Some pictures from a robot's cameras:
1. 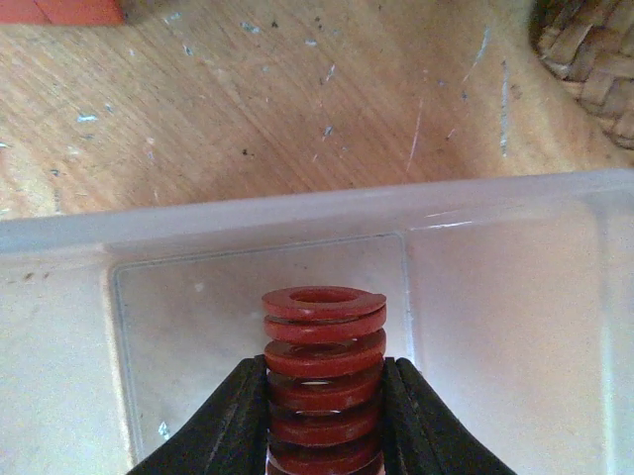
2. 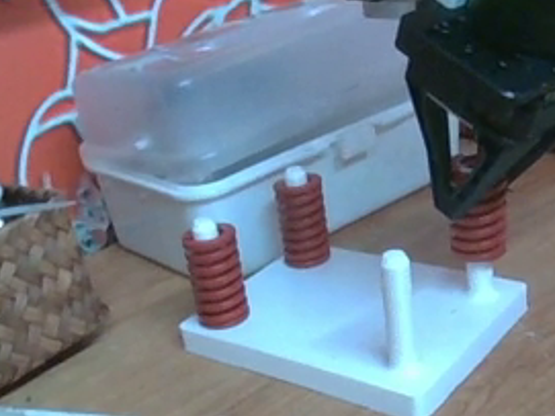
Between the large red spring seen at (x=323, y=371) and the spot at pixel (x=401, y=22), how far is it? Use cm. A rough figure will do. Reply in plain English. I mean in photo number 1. Roughly 11cm.
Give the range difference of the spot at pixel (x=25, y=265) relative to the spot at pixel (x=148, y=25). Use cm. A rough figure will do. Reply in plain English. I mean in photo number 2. Close to -24cm.
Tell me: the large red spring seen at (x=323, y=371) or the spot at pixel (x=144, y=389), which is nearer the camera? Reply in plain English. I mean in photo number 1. Looks like the large red spring seen at (x=323, y=371).
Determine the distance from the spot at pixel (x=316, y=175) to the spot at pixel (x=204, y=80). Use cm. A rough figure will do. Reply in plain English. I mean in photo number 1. ~4cm
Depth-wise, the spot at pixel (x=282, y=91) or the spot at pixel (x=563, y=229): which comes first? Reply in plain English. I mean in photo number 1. The spot at pixel (x=282, y=91).
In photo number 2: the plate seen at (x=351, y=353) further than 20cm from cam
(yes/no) Yes.
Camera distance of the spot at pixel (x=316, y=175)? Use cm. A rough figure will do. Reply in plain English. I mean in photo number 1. Approximately 12cm.
